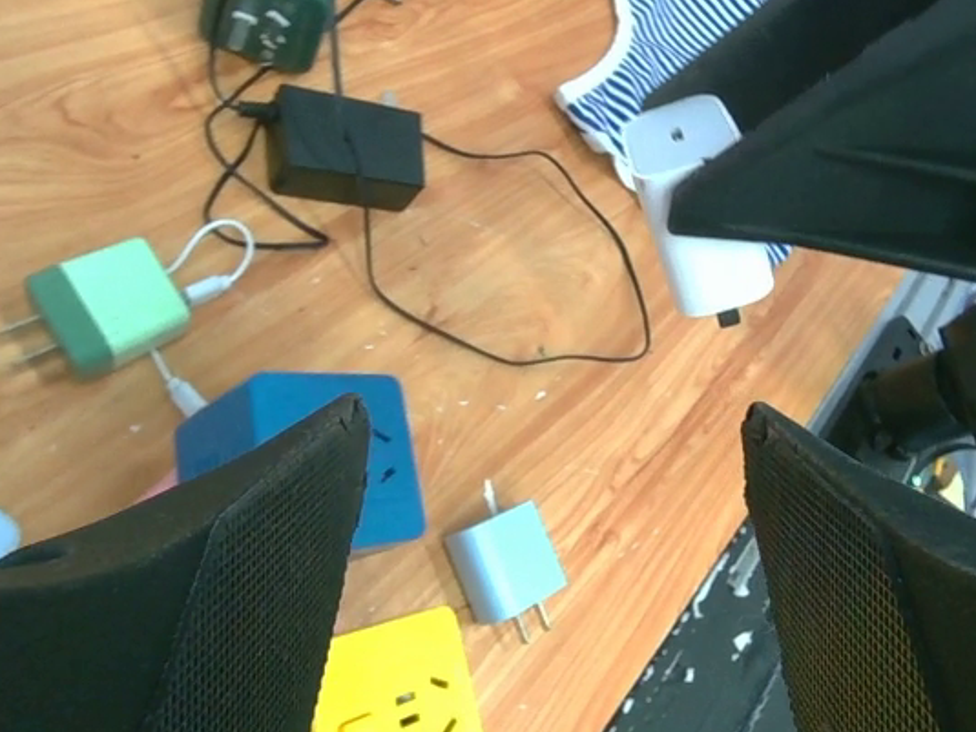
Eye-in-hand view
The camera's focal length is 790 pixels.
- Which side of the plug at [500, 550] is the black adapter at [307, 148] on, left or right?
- left
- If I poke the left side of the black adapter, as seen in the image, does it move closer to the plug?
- yes
